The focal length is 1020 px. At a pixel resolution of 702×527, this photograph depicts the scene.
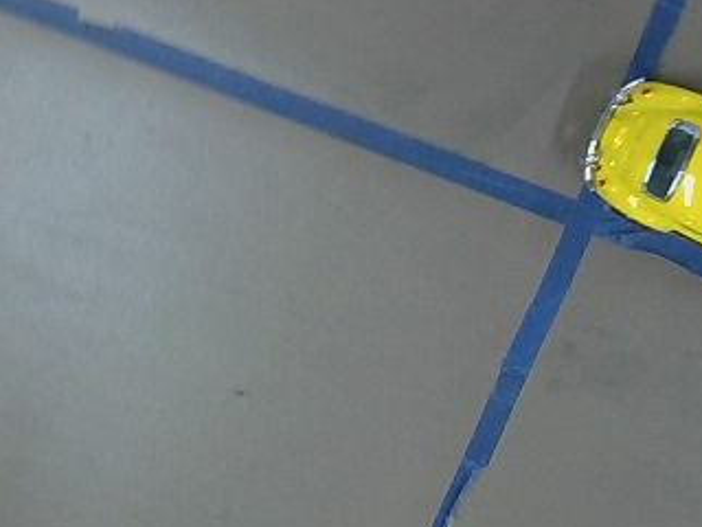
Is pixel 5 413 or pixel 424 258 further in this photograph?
pixel 5 413

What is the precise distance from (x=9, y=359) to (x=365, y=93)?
0.560 feet

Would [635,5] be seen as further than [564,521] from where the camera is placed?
No

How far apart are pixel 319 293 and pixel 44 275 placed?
10.3 centimetres

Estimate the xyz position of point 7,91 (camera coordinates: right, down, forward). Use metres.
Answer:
(-0.122, -0.062, 0.377)

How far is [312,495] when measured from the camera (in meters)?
0.397

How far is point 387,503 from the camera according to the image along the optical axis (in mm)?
394

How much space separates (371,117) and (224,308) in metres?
0.090

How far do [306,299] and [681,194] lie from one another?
140 millimetres

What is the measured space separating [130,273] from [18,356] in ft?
0.186

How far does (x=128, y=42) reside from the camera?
36.8 cm

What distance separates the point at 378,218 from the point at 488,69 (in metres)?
0.066

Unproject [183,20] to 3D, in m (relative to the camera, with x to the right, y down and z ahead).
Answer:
(-0.058, -0.084, 0.364)

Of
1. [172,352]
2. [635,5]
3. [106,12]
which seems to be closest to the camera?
[635,5]

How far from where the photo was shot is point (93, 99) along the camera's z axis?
0.374 meters

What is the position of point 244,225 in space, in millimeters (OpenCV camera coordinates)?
(-39, -14, 377)

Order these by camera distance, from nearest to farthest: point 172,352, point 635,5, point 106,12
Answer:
point 635,5 → point 106,12 → point 172,352

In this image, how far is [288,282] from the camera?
1.245 ft

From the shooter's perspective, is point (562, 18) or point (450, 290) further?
point (450, 290)

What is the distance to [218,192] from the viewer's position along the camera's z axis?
37.5 cm

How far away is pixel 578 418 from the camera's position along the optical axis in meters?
0.377

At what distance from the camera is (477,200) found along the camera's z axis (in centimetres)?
36.5

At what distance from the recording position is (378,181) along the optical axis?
0.367 m
